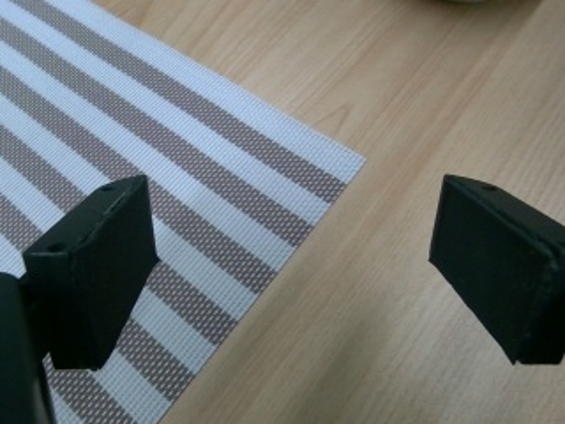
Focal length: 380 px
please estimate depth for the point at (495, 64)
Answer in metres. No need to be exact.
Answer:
0.18
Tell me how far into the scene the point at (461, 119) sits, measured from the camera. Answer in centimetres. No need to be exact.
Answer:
17
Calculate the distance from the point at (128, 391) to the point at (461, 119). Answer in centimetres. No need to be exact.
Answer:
17
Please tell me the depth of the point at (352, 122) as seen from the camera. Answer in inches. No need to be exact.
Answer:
7
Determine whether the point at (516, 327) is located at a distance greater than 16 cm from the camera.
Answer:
no
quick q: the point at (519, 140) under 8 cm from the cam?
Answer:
no
